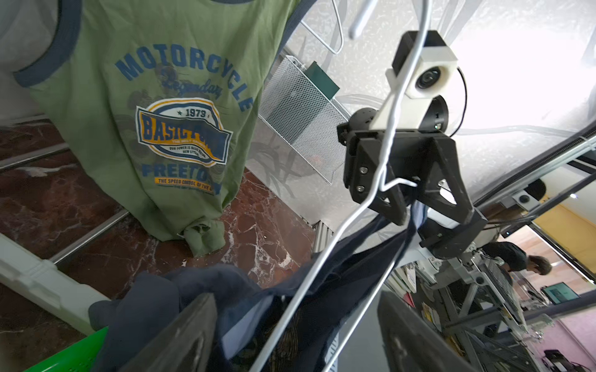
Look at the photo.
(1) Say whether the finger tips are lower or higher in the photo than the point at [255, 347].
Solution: higher
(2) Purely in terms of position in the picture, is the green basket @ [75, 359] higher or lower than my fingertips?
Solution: lower
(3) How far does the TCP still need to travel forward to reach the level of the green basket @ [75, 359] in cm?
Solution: about 5.8cm
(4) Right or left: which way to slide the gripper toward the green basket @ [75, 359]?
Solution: left
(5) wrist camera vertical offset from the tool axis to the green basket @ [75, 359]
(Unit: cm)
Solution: down: 16.9cm
